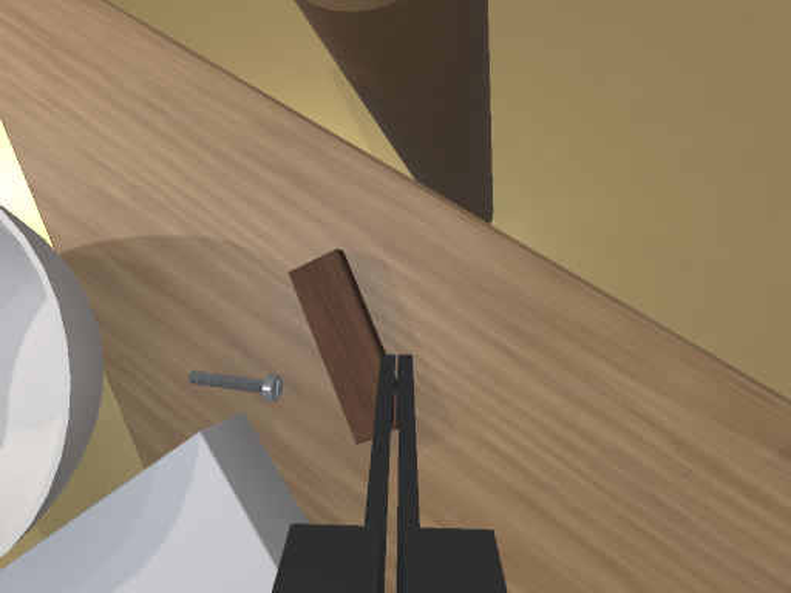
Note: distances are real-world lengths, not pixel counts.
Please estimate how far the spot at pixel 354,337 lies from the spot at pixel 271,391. about 4.3 centimetres
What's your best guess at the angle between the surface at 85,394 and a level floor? about 65°
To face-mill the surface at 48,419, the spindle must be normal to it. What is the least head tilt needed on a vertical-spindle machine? about 2°
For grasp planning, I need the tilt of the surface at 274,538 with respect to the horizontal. about 90°
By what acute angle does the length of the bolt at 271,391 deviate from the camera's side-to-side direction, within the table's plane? about 4°
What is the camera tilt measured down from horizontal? about 77°
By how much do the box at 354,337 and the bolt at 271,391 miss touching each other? about 2.3 centimetres
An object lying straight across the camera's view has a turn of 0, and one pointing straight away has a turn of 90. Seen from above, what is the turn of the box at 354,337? about 67°
